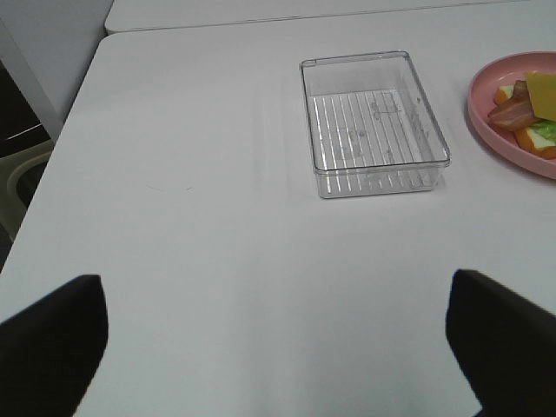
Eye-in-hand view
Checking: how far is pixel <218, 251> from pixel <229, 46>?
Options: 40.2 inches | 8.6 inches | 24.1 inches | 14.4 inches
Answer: 14.4 inches
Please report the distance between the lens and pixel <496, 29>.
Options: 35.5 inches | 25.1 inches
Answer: 25.1 inches
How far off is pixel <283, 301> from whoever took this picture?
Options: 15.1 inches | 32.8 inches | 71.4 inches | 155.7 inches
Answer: 15.1 inches
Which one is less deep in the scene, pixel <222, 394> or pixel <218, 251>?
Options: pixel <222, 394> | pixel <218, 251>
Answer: pixel <222, 394>
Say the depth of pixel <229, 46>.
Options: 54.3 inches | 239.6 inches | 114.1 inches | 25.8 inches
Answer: 25.8 inches
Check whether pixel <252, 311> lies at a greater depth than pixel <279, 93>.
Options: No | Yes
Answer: No
